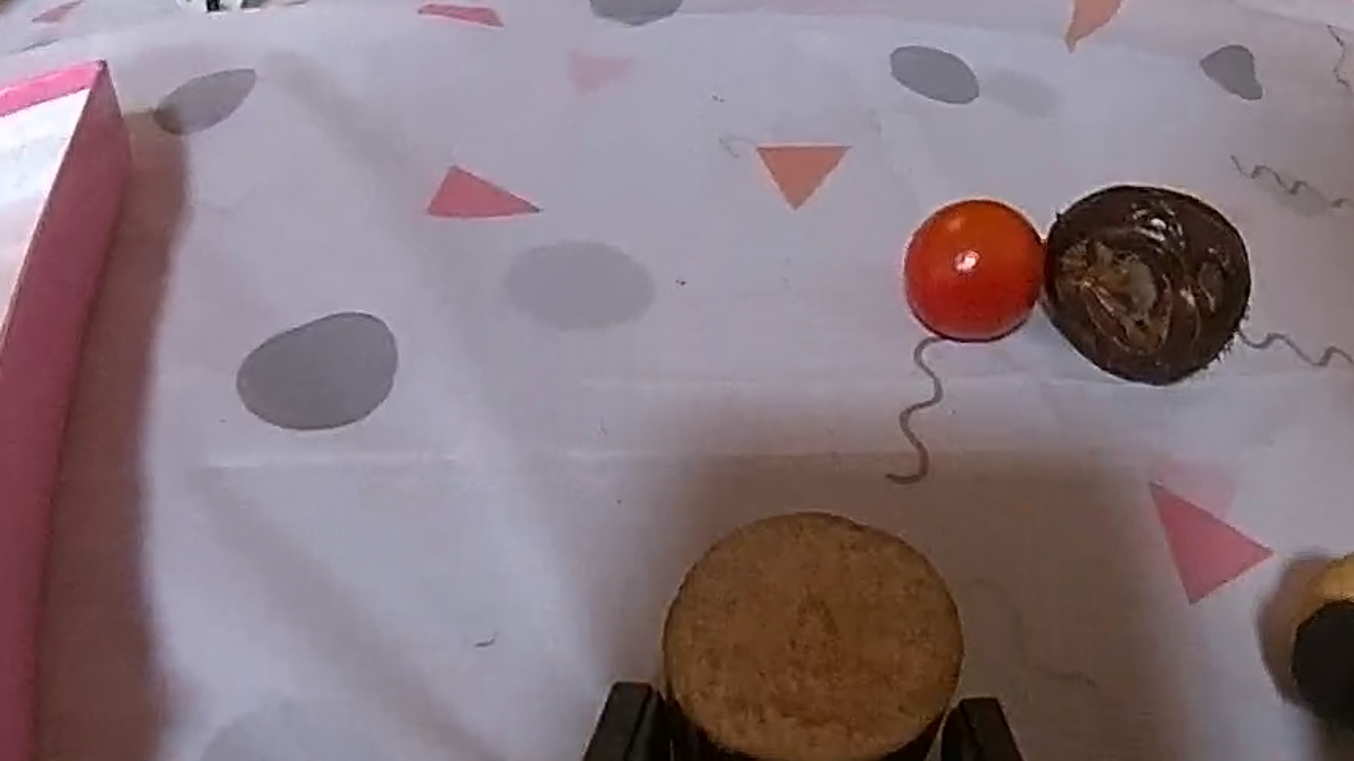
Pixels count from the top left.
Q: how far the dark brown wrinkled fruit at (1148, 285) from the white patterned cloth at (527, 470)
A: approx 12 centimeters
Q: Would you mind estimating how wide the red tomato at (975, 269) is?
A: About 3 centimeters.
Q: I'd like to know which is nearer the camera: the white patterned cloth at (527, 470) or the dark brown wrinkled fruit at (1148, 285).
A: The closer one is the white patterned cloth.
Q: Ranking the red tomato at (975, 269) and the pink-rimmed box at (24, 470) by distance from the camera, which comes out farther?
A: Farther: the red tomato
